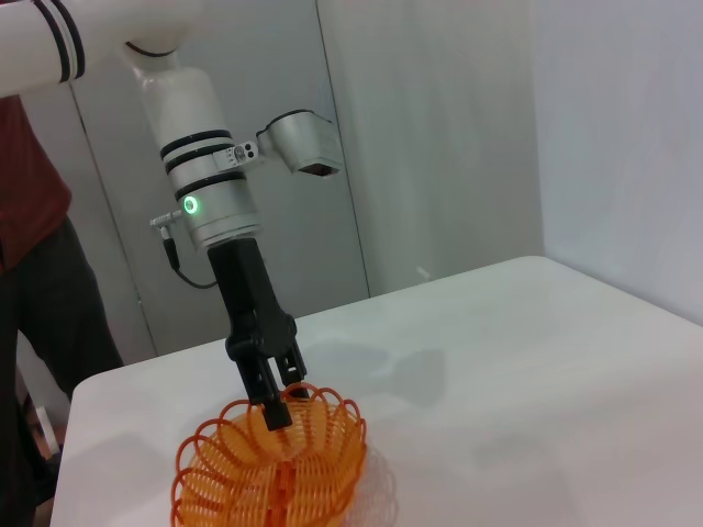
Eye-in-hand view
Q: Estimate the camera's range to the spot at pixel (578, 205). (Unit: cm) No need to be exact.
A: 77
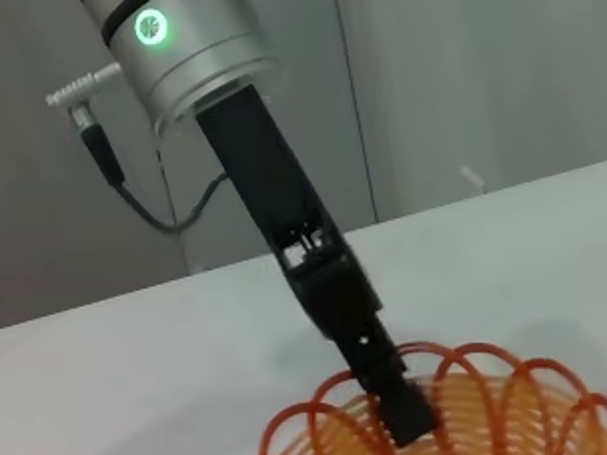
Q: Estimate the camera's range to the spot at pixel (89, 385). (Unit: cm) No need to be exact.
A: 69
